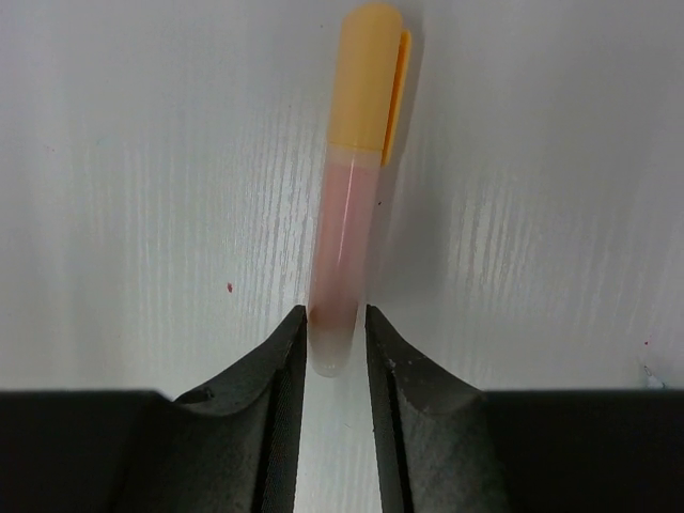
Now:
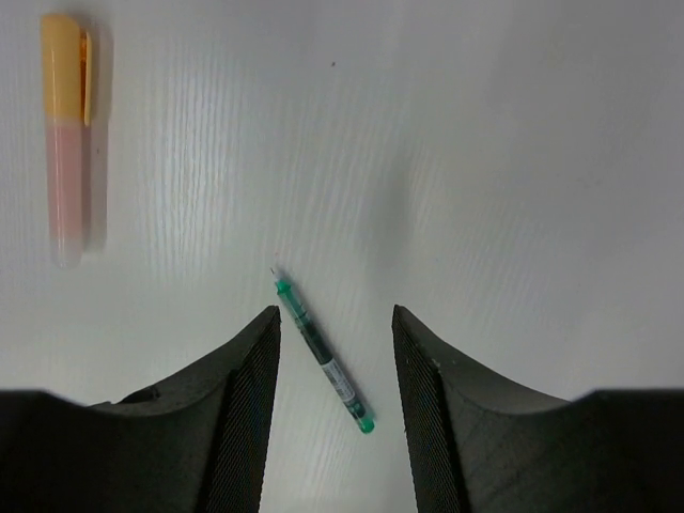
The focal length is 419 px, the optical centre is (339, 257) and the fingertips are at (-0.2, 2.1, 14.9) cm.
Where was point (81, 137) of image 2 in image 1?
[377, 182]
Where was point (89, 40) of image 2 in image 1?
[410, 40]
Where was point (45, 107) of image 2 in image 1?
[329, 138]
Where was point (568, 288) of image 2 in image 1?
out of view
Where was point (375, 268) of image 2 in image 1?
out of view
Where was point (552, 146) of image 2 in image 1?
out of view
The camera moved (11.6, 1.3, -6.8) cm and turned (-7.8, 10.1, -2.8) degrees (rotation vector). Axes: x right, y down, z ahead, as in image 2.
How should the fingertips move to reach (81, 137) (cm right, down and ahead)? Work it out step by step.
In image 1: (377, 182)
Lens distortion: small
Without the rotation = (377, 182) rotated by (7.8, -10.1, 2.8) degrees = (308, 121)
Parallax in x = 308 − 81 = 227 px
Pixels from centre = 308 − 339 = -31 px
Depth = (focal length × move right − pixels from centre × move ahead) / parallax = (419 × 11.6 − (-31) × (-6.8)) / 227 = (4860.4 − 210.8) / 227 = 4649.6 / 227 = 20.5 cm
Right of the camera ≈ -12.8 cm
Down from the camera ≈ -6.0 cm
From the fingertips = (right, down, depth) − fingertips = (-12.8, -6.0, 20.5) − (-0.2, 2.1, 14.9) = (-12.6, -8.1, 5.6) cm
Between the fingers? no
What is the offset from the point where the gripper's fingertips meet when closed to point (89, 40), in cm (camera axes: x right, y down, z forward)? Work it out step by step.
In image 1: (410, 40)
Lens distortion: small
Without the rotation = (410, 40) rotated by (7.8, -10.1, 2.8) degrees = (351, -31)
Parallax in x = 351 − 89 = 262 px
Pixels from centre = 351 − 339 = 12 px
Depth = (focal length × move right − pixels from centre × move ahead) / parallax = (419 × 11.6 − 12 × (-6.8)) / 262 = (4860.4 − (-81.6)) / 262 = 4942 / 262 = 18.9 cm
Right of the camera ≈ -11.5 cm
Down from the camera ≈ -10.0 cm
From the fingertips = (right, down, depth) − fingertips = (-11.5, -10.0, 18.9) − (-0.2, 2.1, 14.9) = (-11.3, -12.1, 4.0) cm
Between the fingers? no
